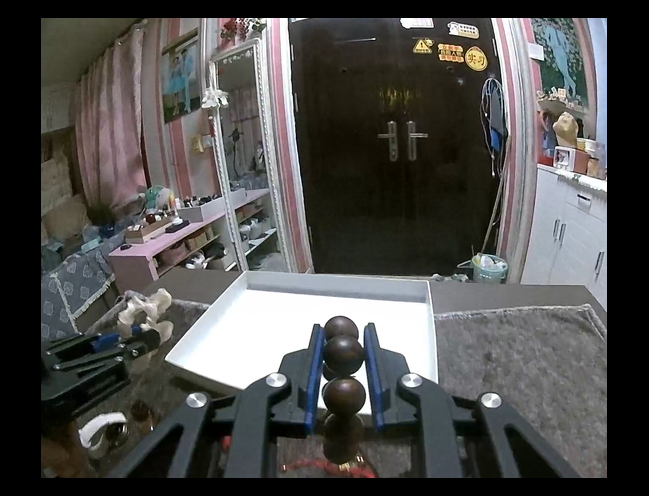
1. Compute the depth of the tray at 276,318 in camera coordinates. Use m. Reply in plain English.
0.40 m or so.
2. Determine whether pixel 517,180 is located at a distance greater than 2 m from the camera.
No
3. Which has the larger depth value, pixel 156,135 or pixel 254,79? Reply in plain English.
Pixel 156,135 sits farther back.
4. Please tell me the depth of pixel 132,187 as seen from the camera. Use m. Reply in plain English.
The depth is 1.96 m.
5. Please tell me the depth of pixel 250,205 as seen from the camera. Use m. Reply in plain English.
It's about 2.21 m away.
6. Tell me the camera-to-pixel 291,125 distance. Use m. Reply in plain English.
Somewhere near 1.67 m.
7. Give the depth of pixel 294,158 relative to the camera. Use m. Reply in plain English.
1.76 m.
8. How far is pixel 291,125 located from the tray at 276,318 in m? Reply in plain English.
Roughly 1.60 m.
